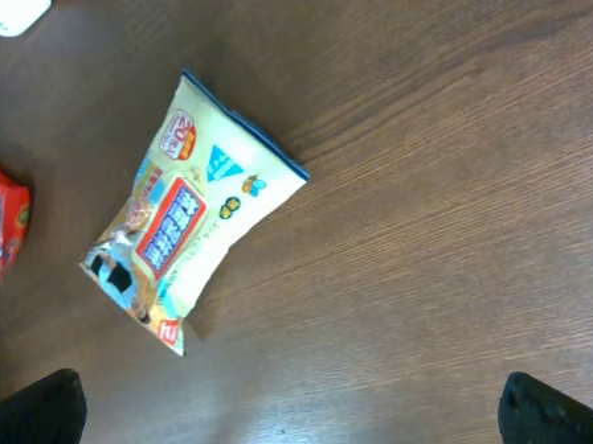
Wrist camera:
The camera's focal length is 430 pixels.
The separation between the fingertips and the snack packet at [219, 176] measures twenty-six centimetres.
